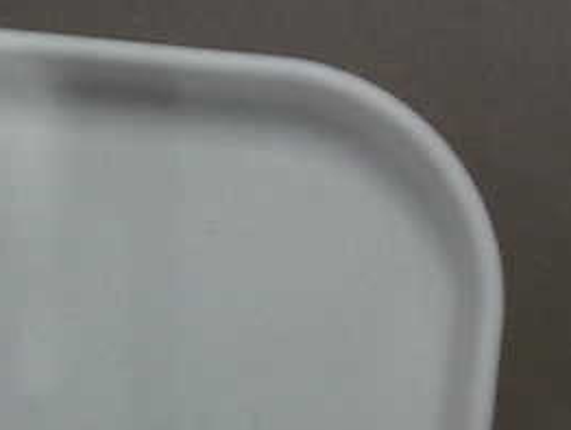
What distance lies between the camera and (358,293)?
0.156 meters

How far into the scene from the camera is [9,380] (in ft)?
0.527

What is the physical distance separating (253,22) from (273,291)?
0.041 metres

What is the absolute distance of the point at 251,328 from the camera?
6.21 inches

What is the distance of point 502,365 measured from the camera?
157 mm

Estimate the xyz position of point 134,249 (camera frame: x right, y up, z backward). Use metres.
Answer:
(-0.023, -0.005, -0.157)

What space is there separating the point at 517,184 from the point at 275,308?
0.137 feet

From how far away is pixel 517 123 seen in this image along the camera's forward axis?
6.02 inches

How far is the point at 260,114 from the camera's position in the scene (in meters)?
0.154

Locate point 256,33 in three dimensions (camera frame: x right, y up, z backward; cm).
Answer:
(-0.5, 2.8, -15.3)

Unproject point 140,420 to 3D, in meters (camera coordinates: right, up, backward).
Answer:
(-0.022, -0.032, -0.160)

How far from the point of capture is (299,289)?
15.7 cm

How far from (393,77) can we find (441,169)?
16 millimetres

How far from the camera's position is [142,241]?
0.515 ft

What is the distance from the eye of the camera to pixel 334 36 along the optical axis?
0.501 feet

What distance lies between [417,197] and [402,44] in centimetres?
2.4

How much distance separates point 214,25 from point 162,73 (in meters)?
0.011

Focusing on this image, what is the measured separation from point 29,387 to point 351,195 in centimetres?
5.8
